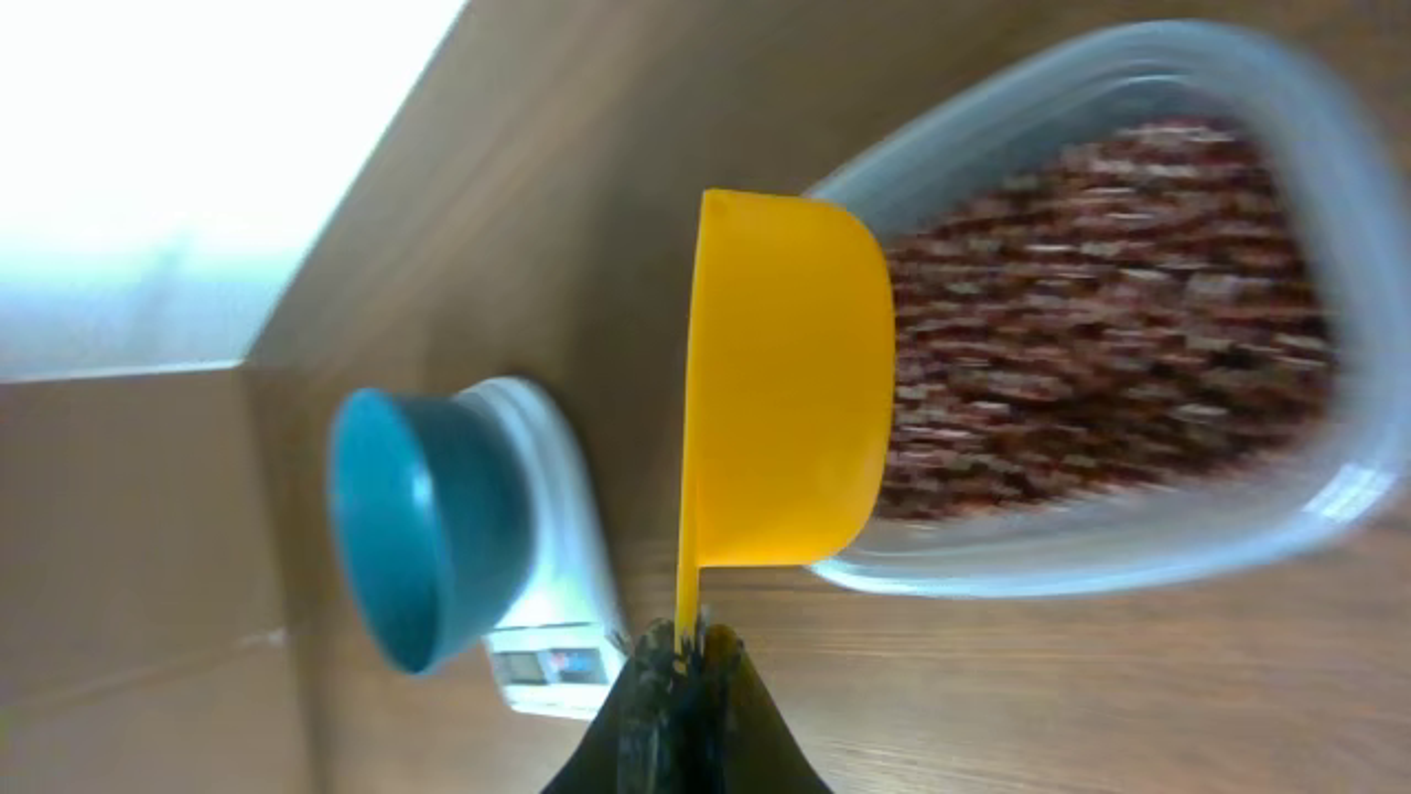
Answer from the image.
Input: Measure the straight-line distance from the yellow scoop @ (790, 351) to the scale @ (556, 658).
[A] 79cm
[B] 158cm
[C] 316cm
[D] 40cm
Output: D
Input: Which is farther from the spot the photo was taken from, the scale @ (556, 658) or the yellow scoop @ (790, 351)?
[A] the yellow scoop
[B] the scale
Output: B
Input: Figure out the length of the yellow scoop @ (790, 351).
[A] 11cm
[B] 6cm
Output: B
